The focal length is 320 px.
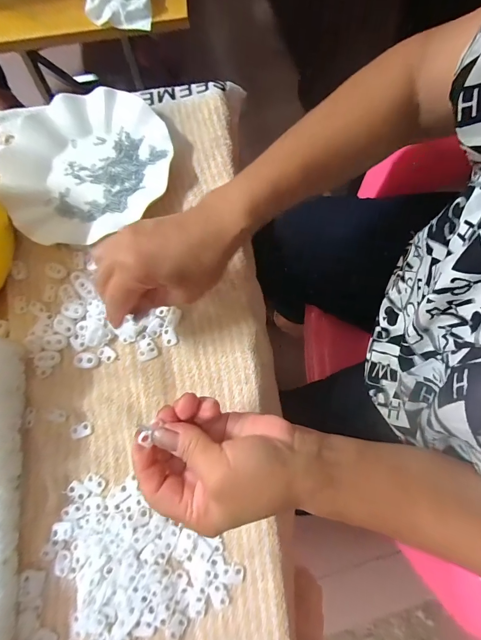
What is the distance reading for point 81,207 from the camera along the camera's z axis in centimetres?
36.3

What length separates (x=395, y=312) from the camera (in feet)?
1.063

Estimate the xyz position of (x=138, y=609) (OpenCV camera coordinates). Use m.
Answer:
(-0.080, 0.232, 0.281)

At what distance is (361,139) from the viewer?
0.774 ft

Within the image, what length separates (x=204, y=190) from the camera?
353 mm

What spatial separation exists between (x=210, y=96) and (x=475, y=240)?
1.123 feet

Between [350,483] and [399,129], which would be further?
[399,129]

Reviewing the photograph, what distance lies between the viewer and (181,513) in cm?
21.8

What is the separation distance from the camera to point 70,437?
31.8 centimetres

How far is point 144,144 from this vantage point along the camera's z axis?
360 millimetres

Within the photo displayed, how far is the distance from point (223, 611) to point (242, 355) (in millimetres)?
206

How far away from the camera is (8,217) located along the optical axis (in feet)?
1.132

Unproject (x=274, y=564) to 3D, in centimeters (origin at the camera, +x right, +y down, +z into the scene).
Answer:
(3.1, 20.2, 27.9)

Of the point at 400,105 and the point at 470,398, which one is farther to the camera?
the point at 400,105

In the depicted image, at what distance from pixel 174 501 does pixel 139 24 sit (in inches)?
21.86

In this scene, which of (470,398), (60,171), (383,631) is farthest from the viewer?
(383,631)

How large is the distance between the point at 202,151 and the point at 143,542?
390 millimetres

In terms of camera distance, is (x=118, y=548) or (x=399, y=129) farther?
(x=118, y=548)

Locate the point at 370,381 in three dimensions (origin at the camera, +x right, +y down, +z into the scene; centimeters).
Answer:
(14.6, 6.7, 34.9)

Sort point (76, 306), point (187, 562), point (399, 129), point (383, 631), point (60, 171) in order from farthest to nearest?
point (383, 631), point (60, 171), point (76, 306), point (187, 562), point (399, 129)

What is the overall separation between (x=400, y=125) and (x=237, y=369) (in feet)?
0.835

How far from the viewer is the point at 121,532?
292 millimetres

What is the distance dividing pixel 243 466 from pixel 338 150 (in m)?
0.232
